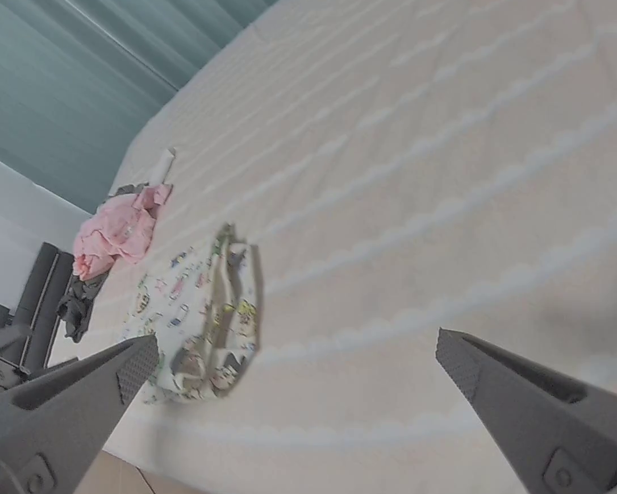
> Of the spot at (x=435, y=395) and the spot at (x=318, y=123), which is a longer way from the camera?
the spot at (x=318, y=123)
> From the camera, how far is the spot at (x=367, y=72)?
37.4 centimetres
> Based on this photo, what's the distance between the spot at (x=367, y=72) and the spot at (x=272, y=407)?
43.3 centimetres
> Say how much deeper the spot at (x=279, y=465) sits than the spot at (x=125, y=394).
16.4 centimetres
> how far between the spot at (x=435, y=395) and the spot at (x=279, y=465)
15.1 centimetres
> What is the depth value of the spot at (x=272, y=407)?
26.9 centimetres
